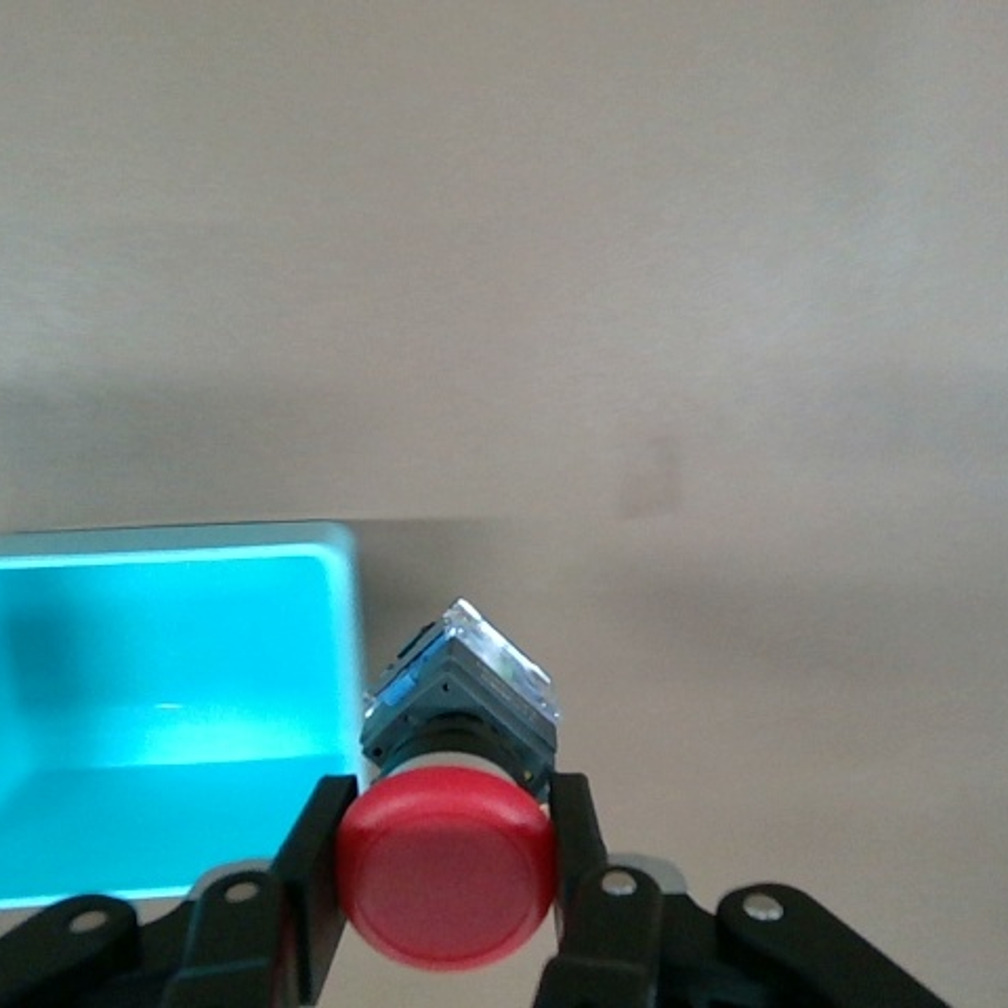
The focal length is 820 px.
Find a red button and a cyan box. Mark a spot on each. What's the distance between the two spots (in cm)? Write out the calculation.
Red button: at (444, 866), depth ≈ 13.0 cm
Cyan box: at (103, 708), depth ≈ 29.8 cm
Difference in the image plane ≈ 13.9 cm
Depth difference = 29.8 - 13.0 = 16.8 cm
Distance = √(difference in the image plane² + depth difference²) = √(13.9² + 16.8²) = 21.8 cm
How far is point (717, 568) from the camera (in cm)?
30.7
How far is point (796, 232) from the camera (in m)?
0.285
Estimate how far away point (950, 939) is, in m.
0.346
